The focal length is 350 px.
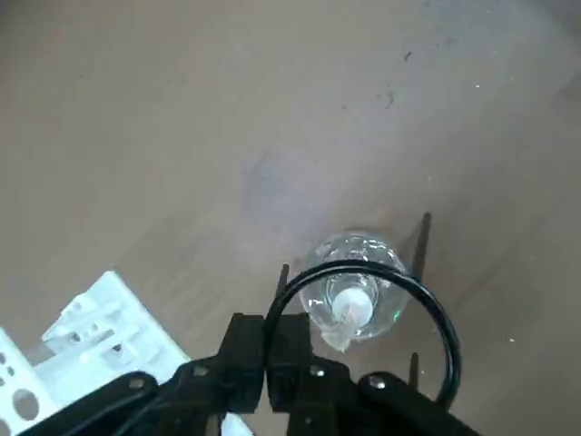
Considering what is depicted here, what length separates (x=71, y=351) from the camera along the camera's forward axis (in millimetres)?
309

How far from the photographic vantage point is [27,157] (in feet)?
1.107

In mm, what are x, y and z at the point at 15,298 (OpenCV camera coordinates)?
(-280, 77, 351)

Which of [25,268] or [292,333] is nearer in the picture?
[292,333]

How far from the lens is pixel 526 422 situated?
10.81 inches

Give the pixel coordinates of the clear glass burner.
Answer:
(353,293)

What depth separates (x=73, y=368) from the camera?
0.288 meters

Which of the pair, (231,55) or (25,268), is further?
(25,268)

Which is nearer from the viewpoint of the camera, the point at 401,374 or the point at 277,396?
the point at 277,396

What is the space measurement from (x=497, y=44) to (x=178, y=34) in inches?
10.13

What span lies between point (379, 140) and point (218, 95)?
14.0 centimetres

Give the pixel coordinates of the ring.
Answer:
(437, 318)

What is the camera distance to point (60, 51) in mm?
323

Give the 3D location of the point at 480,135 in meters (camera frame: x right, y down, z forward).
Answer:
(0.143, -0.066, 0.266)

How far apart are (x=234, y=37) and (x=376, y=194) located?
177mm

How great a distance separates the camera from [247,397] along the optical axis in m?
0.110

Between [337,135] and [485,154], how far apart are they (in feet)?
0.374

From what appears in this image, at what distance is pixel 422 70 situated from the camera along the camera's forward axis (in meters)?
0.270

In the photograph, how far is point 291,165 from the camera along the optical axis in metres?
0.293
